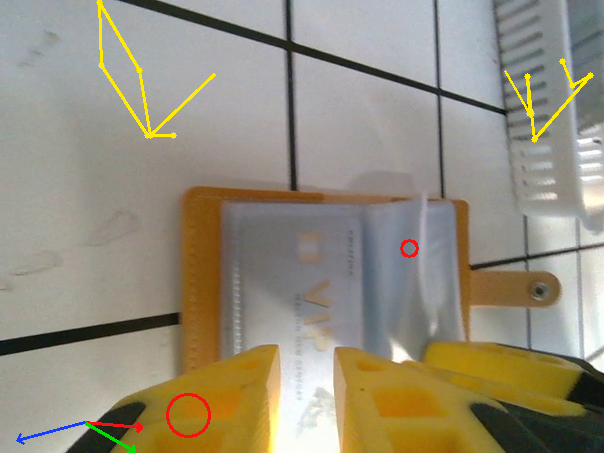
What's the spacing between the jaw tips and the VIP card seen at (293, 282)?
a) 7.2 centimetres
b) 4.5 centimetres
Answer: b)
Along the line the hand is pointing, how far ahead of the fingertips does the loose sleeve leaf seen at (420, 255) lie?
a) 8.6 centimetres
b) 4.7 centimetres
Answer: a)
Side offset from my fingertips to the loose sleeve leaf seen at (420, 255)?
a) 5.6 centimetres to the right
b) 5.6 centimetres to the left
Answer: a)
